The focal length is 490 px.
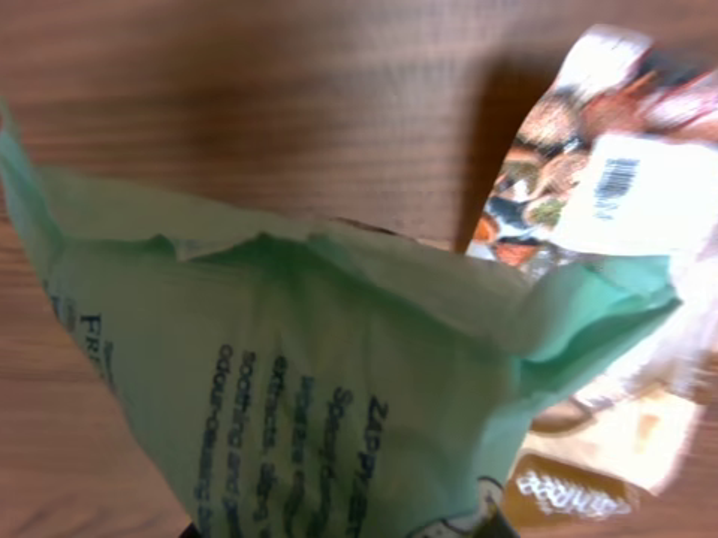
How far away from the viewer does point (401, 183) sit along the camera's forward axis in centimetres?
19.1

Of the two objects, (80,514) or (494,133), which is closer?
(494,133)

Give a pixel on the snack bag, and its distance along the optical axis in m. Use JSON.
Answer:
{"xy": [628, 196], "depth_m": 0.155}

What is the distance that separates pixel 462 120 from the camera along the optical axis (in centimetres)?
18.3

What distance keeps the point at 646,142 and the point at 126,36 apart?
0.172 m

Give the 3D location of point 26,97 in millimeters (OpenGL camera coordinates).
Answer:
(-120, 62, -167)

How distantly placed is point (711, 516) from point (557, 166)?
0.831 ft

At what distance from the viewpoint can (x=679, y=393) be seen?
0.210 metres

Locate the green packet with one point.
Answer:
(301, 375)

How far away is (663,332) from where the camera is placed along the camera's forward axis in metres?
0.200

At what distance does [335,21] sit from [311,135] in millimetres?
39

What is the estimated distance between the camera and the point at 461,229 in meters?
0.200

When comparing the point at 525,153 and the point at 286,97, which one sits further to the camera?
the point at 286,97

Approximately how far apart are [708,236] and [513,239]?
0.065 m

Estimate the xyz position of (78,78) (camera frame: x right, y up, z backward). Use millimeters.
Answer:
(-100, 68, -166)

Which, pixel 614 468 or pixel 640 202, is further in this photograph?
pixel 614 468

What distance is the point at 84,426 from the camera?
22.7 cm

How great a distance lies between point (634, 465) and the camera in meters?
0.219

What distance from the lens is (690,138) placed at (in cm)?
15.3
